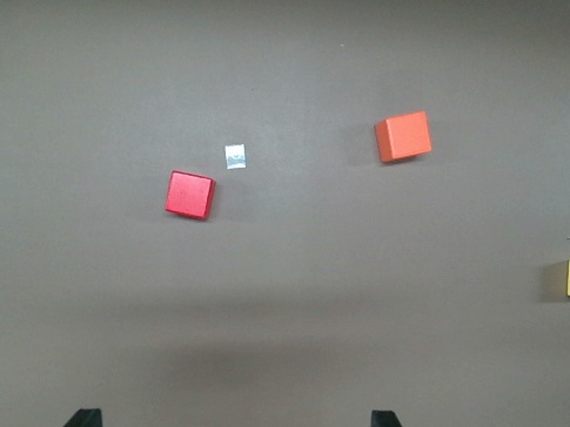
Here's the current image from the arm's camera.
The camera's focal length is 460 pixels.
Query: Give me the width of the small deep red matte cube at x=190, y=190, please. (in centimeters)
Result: ~5.3 cm.
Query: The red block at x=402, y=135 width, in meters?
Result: ~0.061 m.
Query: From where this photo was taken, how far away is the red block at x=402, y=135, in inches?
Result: ~21.5 in.
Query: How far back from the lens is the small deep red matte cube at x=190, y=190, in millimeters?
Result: ~540 mm.
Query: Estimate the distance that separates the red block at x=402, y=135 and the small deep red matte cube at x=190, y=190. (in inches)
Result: ~10.3 in.
